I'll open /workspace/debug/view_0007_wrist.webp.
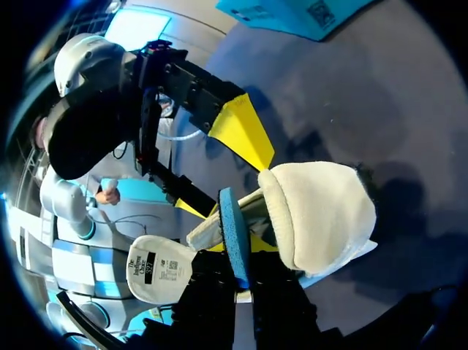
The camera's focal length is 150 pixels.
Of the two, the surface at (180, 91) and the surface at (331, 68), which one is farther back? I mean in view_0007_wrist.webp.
The surface at (331, 68)

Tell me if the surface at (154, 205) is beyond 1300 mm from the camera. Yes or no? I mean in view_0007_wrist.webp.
Yes

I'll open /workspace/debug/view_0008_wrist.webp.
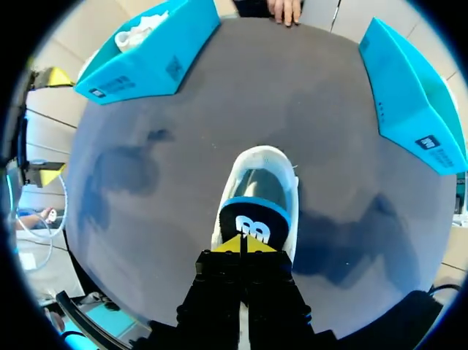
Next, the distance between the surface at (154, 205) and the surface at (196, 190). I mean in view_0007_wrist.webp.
Roughly 2461 mm

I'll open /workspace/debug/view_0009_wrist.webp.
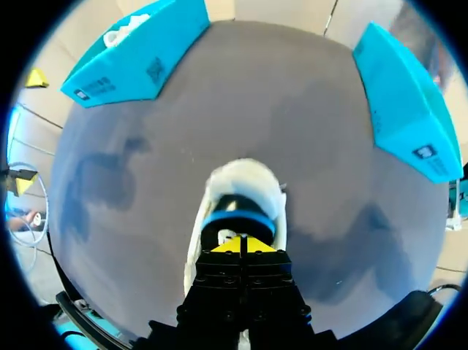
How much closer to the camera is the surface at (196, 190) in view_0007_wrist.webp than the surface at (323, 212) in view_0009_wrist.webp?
43 mm

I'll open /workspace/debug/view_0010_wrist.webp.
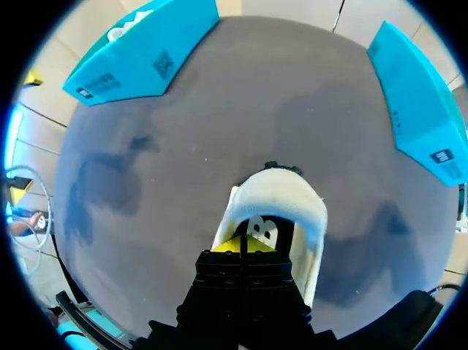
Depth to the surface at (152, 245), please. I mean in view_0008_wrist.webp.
Roughly 232 mm

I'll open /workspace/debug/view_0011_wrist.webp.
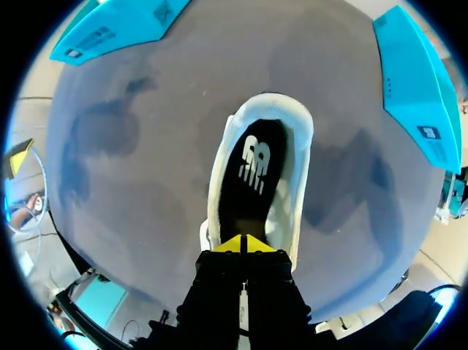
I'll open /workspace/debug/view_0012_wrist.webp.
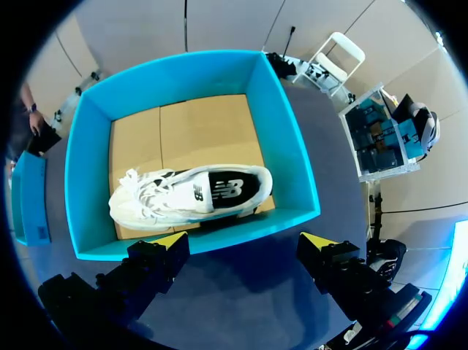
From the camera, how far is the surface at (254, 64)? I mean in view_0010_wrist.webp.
Roughly 202 mm

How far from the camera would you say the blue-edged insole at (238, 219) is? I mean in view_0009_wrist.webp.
Roughly 106 mm

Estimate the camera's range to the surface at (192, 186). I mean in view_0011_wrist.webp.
Roughly 202 mm

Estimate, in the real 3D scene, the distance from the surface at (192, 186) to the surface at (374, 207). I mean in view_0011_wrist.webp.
Roughly 326 mm

